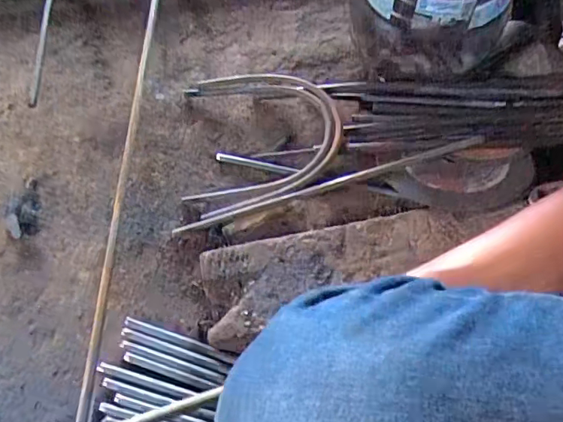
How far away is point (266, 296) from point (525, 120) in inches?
17.85

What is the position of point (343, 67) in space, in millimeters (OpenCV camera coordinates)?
(105, -244, 847)

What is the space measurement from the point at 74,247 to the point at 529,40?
2.561 feet

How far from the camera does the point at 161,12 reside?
90.4cm

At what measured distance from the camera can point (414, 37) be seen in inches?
27.77

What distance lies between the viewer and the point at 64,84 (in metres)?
0.85

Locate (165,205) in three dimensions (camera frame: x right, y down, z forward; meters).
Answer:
(-0.175, -0.008, 0.749)

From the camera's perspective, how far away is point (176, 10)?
3.002 ft

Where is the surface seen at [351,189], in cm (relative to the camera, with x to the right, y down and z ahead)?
(10.1, -3.1, 72.0)

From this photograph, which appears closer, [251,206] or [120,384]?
[120,384]

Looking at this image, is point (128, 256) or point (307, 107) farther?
point (307, 107)

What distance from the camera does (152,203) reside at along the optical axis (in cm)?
74.8

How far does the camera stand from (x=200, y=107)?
834 millimetres

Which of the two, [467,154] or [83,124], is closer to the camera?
[467,154]

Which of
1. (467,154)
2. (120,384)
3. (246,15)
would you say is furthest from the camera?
(246,15)

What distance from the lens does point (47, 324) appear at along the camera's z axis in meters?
0.66

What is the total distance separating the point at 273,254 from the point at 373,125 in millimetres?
266

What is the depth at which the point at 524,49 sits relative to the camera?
803 mm

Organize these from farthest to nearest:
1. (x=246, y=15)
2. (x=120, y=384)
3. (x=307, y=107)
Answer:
(x=246, y=15) > (x=307, y=107) > (x=120, y=384)

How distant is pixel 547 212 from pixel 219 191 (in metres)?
0.47

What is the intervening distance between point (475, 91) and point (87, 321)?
2.106 ft

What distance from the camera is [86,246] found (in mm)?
712

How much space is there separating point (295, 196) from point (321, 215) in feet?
0.16
